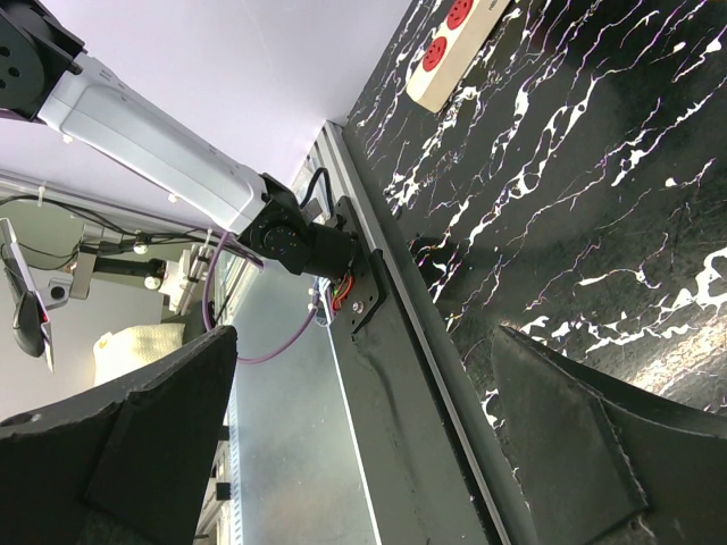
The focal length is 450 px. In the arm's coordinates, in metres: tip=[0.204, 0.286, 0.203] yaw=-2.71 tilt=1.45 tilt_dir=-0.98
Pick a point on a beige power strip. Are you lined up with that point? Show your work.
Beige power strip: pixel (470, 22)
Going straight down, the gripper lands at: (647, 403)
Offset right in the picture ~ -0.038 m
Offset up in the picture ~ 0.370 m
Picture right, in the arm's axes = (cos(yaw), sin(yaw)) = (cos(-2.71), sin(-2.71)) = (-0.908, -0.418)
Picture up, in the arm's axes = (-sin(yaw), cos(yaw)) = (0.418, -0.908)
Move = offset right * picture right + offset up * picture up = -0.038 * (-0.908, -0.418) + 0.370 * (0.418, -0.908) = (0.189, -0.320) m
Target = tip + move = (0.204, 0.286) + (0.189, -0.320) = (0.393, -0.034) m
Length of the move = sqrt(0.189**2 + (-0.320)**2) = 0.372 m
Lined up (within 0.02 m)? 0.372 >= 0.02, so no
